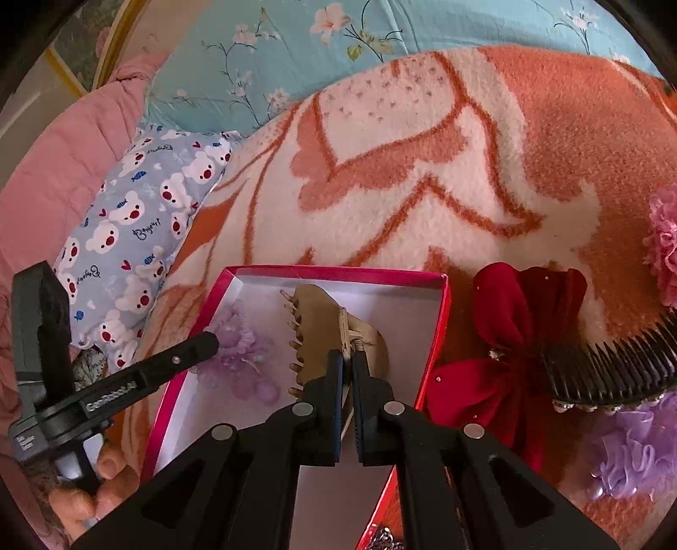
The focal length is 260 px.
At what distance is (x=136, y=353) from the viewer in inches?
13.60

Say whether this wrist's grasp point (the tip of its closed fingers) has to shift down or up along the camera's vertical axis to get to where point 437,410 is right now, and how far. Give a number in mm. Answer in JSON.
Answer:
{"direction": "down", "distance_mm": 21}

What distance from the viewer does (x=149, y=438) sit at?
0.554ft

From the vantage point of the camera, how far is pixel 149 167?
361mm

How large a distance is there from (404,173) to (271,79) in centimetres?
32.5

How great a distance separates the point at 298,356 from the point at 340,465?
0.231ft

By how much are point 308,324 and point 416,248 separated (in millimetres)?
96

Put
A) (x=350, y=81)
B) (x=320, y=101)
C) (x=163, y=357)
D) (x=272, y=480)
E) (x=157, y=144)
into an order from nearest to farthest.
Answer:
(x=272, y=480)
(x=163, y=357)
(x=350, y=81)
(x=320, y=101)
(x=157, y=144)

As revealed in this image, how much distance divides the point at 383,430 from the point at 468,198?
0.19m

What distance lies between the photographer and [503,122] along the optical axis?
188 mm

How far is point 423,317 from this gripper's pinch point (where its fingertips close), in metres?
0.05

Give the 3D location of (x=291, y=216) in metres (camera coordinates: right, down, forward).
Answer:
(-0.058, -0.081, 0.279)

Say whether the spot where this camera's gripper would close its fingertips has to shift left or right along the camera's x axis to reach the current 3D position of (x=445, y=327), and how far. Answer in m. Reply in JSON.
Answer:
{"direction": "right", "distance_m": 0.054}

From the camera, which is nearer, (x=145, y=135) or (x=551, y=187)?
(x=551, y=187)

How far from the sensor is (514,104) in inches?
7.05

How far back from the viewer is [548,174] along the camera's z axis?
15.0 cm

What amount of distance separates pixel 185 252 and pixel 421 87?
46.2 cm

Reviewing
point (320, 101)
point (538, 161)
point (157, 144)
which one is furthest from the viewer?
point (157, 144)

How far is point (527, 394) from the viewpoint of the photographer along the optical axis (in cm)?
9.4

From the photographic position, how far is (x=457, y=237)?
0.578 feet

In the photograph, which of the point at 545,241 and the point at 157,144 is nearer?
the point at 545,241

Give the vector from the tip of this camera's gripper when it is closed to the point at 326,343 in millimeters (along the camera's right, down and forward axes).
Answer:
(-10, -7, 12)

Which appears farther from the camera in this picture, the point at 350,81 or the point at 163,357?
the point at 350,81

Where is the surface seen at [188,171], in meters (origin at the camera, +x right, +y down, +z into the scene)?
(-0.308, -0.236, 0.414)

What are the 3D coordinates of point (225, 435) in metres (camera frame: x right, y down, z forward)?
(-0.036, 0.045, 0.065)

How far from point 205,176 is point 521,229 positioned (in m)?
0.54

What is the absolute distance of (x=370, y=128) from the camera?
276 millimetres
